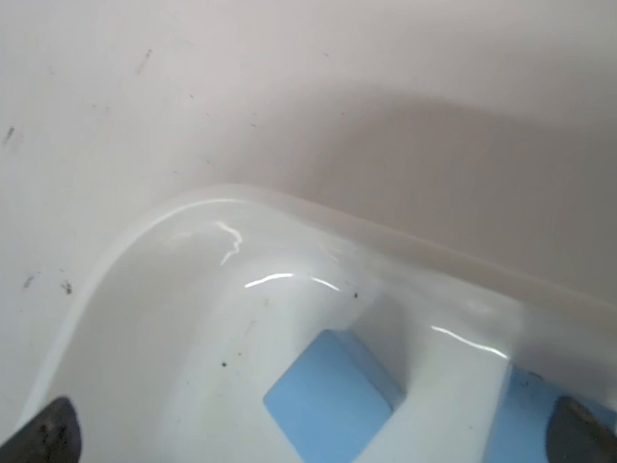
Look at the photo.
**Give the depth of the point at 383,311 relative to the camera. Use cm.**
17.5 cm.

**What is the Euclidean distance between the point at 52,165 and the point at 225,352? Use cm.**
13.7 cm.

**What's the straight distance from the point at 383,311 over to the point at 211,235? Use cm.**
7.0 cm.

**Give me the range from the camera to the point at 211,235. Use cm.**
14.3 cm.

